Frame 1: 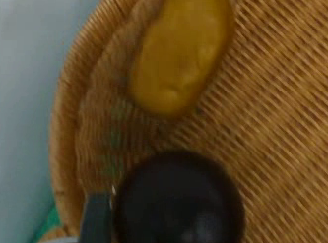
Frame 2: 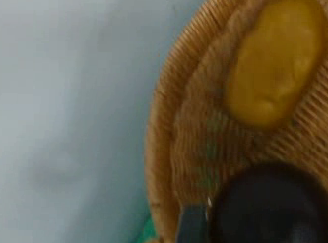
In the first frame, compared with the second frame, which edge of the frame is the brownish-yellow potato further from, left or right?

right

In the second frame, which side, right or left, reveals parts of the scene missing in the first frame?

left

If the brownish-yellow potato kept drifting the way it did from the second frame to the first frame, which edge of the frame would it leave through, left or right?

left

